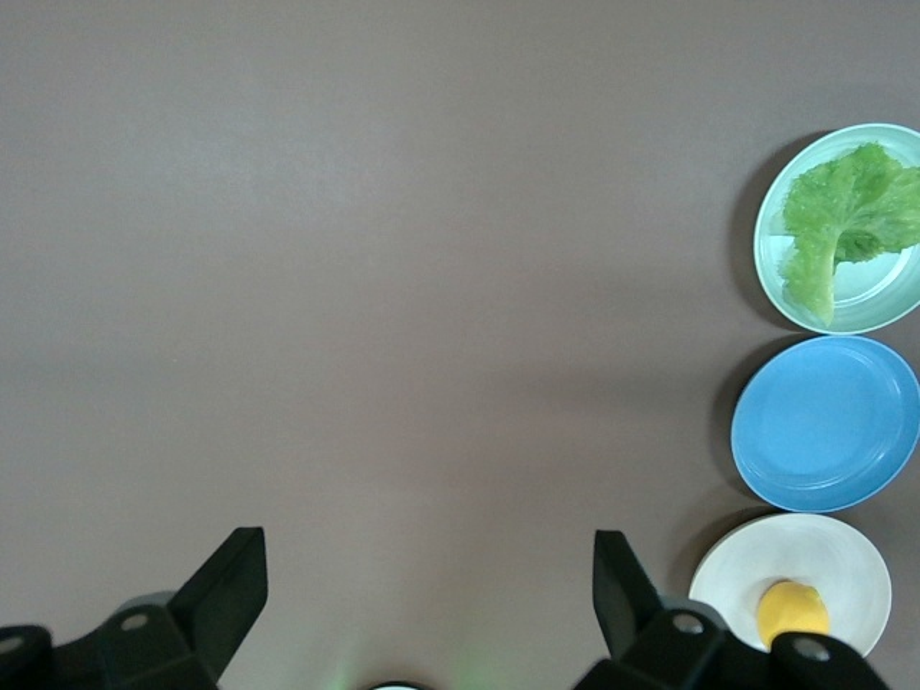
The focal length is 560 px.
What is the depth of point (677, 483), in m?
0.62
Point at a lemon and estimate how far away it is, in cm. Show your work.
Location: (791, 611)
Endpoints: (756, 619), (823, 601)
Size in pixels = sqrt((823 - 756)^2 + (619 - 601)^2) = 69 px
True size ≈ 7.2 cm
Depth = focal length * true size / size in pixels = 560 * 7.2 / 69 = 58.4 cm
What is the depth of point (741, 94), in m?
0.52
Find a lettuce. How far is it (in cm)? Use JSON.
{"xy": [847, 216], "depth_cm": 52.7}
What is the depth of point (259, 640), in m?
0.66
